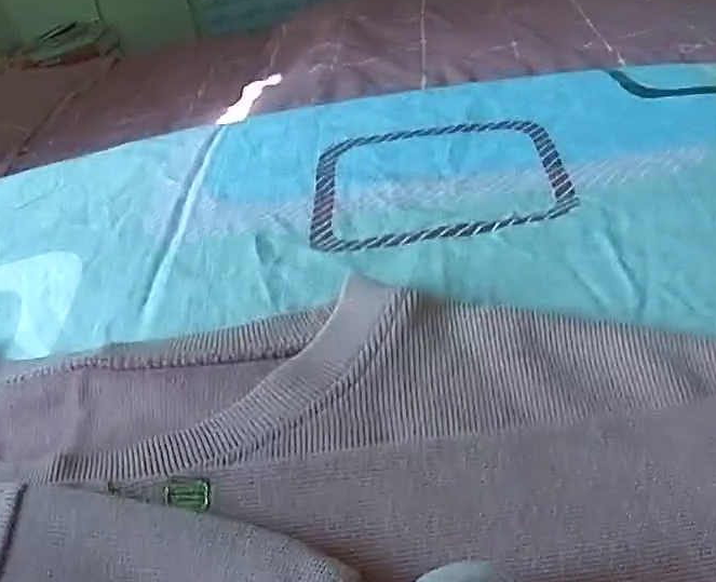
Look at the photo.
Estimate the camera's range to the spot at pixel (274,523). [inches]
7.6 in

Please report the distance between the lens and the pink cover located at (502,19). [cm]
140.2 cm

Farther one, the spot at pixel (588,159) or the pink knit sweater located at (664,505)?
the spot at pixel (588,159)

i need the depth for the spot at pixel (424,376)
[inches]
9.0 in

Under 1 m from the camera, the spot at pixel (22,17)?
no

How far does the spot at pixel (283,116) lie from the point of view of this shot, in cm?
44.1 cm

